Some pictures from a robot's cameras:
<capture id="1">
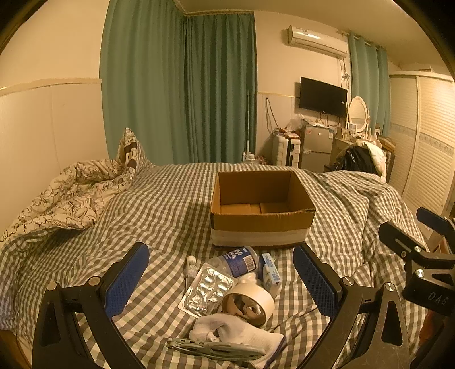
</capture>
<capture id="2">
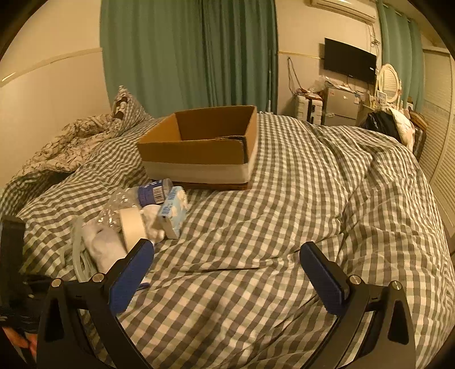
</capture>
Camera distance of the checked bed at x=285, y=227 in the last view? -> 257 mm
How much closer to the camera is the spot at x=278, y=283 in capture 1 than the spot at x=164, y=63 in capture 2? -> 881 mm
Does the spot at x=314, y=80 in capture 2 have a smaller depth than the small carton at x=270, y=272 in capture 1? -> no
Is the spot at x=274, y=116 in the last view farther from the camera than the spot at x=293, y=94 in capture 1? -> no
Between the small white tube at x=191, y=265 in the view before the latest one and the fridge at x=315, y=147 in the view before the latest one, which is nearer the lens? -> the small white tube
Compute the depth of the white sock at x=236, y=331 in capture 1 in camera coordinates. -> 180 mm
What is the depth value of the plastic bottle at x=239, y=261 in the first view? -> 304 mm
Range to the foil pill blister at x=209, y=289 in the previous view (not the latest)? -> 264 mm
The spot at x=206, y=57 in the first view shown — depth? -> 1805 mm
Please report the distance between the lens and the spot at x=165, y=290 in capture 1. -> 248 mm
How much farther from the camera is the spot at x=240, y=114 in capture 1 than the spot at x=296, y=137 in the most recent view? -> 1669 mm
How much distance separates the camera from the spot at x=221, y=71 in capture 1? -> 1900 mm
